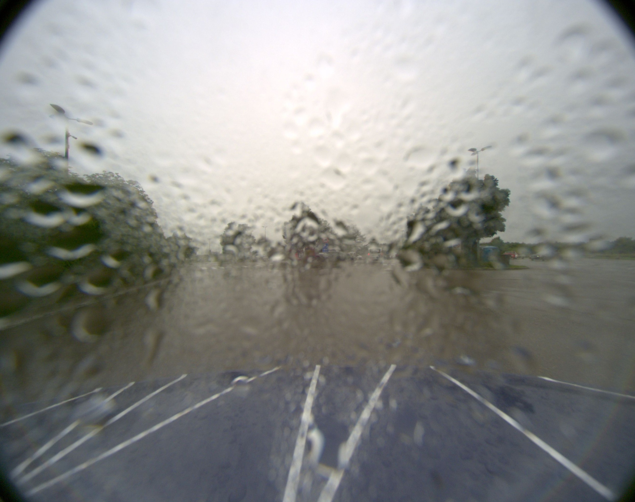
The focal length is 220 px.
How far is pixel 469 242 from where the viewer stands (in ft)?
54.9

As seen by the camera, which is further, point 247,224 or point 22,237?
point 247,224

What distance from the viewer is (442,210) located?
17.6 m

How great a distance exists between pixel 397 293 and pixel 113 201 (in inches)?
960

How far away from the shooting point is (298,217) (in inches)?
916

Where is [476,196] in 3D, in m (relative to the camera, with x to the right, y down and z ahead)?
(11.40, -4.13, 16.11)

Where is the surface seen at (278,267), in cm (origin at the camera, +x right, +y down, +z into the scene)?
(-417, 141, 2306)

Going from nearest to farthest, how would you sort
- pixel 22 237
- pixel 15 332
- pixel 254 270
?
pixel 15 332 → pixel 22 237 → pixel 254 270

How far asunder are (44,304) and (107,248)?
360 cm

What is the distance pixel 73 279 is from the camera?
8256 mm

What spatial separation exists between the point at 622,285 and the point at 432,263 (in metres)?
10.2

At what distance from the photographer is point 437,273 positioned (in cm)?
1476

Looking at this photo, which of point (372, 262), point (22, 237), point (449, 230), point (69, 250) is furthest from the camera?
point (372, 262)

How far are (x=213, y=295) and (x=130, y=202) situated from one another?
59.5 feet

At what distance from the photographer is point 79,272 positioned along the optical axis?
851 centimetres

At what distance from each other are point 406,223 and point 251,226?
26.5 meters

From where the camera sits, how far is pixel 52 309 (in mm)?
7188

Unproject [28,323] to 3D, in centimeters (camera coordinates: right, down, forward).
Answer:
(-724, 174, 555)

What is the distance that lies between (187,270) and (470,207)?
78.1 feet

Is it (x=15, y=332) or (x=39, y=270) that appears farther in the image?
(x=39, y=270)

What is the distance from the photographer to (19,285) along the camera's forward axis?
20.9 feet

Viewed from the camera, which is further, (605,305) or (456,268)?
(456,268)

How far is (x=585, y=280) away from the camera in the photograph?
1065 cm
